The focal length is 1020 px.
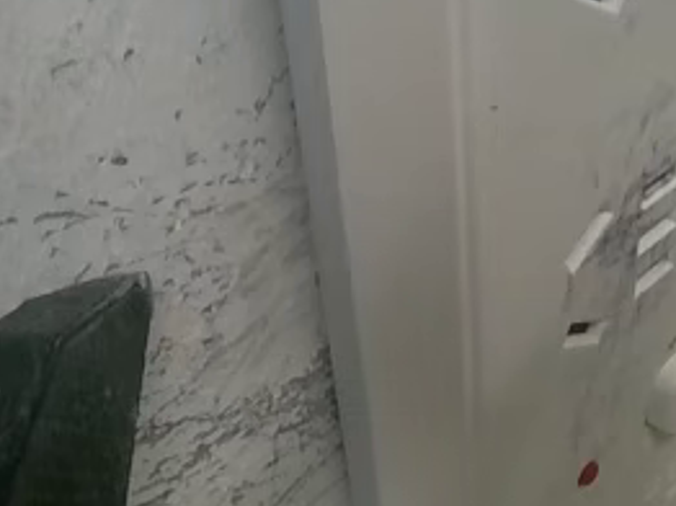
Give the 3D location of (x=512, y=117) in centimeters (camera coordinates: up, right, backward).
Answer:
(1.3, 1.6, -9.6)

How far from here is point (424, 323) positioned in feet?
0.351

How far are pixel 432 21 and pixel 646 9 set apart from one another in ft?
0.093

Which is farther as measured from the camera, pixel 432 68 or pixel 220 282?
pixel 220 282

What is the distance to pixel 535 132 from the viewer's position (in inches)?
3.91

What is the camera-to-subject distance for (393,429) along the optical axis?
0.118m

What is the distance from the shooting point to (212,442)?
0.122 meters

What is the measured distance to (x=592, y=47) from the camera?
100 mm

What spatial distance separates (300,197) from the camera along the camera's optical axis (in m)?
0.118

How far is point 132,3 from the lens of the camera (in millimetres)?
95

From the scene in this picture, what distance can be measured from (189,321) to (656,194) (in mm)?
56

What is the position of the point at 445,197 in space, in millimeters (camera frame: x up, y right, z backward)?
(5, 10, -98)

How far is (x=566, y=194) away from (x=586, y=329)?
0.81 inches

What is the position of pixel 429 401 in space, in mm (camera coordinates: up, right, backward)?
(-16, 10, -113)

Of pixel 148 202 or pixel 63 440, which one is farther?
pixel 148 202

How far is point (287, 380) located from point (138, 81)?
1.78 inches

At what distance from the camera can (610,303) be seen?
4.75 inches

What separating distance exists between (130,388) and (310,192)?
0.113 ft

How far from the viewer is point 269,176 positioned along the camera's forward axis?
0.372 ft

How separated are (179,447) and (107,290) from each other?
31 mm

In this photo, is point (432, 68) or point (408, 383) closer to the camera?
point (432, 68)
